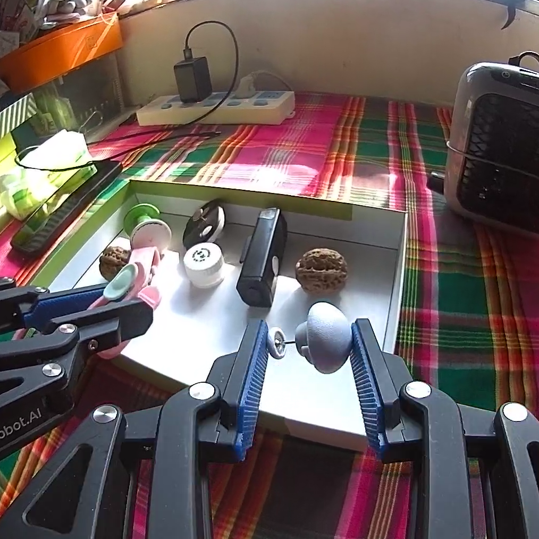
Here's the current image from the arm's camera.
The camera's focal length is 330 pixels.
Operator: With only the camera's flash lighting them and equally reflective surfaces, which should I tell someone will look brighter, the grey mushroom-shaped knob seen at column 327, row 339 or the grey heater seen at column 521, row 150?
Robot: The grey mushroom-shaped knob
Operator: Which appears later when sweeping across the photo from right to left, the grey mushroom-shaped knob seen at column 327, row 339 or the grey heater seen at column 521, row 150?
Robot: The grey mushroom-shaped knob
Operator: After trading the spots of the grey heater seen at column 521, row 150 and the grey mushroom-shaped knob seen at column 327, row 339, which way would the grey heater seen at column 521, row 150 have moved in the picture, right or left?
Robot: Left
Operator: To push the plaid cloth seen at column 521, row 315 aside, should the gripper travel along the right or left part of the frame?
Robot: Right
